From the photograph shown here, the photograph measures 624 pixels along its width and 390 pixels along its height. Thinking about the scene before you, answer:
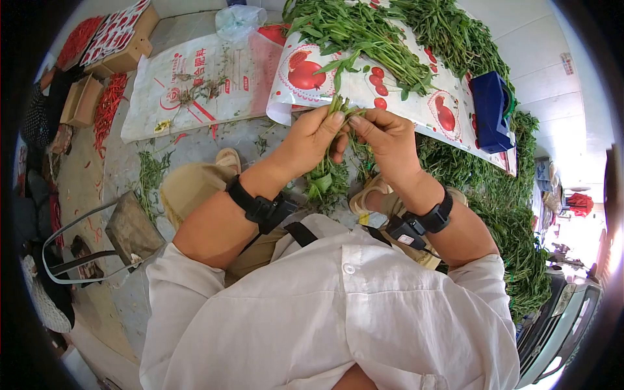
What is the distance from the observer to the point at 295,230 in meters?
0.396

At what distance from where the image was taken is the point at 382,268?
0.206m

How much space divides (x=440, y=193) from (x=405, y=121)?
105mm

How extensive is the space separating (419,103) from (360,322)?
1.220ft

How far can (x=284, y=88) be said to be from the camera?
27.3cm

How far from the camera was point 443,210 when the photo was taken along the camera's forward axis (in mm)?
225

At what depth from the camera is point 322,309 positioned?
0.534ft

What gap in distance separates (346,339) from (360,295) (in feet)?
0.155

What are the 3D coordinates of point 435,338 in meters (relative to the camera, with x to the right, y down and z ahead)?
(0.109, 0.131, 0.121)

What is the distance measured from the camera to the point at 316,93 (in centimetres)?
28.0

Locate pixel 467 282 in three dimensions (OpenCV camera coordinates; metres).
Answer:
(0.212, 0.123, 0.198)

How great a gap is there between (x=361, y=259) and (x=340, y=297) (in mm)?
56

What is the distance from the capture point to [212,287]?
204 millimetres

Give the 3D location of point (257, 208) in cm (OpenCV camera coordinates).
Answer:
(-7.4, 1.8, 24.6)

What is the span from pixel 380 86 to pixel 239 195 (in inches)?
11.41

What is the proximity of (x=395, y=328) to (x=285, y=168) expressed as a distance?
211 mm

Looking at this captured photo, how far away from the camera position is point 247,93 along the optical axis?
72.3 cm

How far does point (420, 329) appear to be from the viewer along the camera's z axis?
0.424ft
